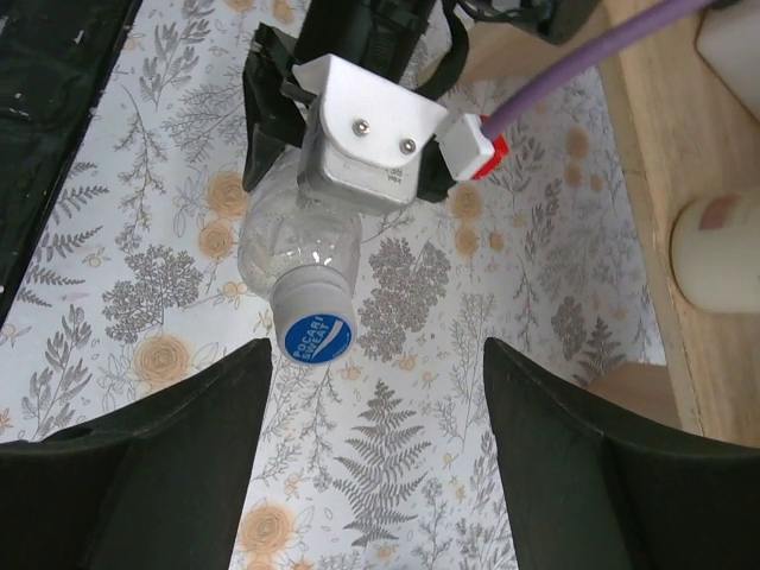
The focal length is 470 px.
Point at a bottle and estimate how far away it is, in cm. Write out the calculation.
Pixel: (299, 240)
Edge pixels: (239, 254), (358, 260)
Apparent size = sqrt((358 - 239)^2 + (260 - 254)^2) = 119 px
True size ≈ 5.1 cm
Distance from the camera = focal length * true size / apparent size = 470 * 5.1 / 119 = 20.1 cm
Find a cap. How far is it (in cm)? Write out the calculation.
Pixel: (310, 299)
Edge pixels: (306, 266), (322, 363)
Apparent size = sqrt((322 - 306)^2 + (363 - 266)^2) = 98 px
True size ≈ 3.7 cm
Distance from the camera = focal length * true size / apparent size = 470 * 3.7 / 98 = 17.7 cm
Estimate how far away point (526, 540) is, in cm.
10.5
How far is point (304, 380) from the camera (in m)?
0.418
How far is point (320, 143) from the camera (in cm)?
16.4
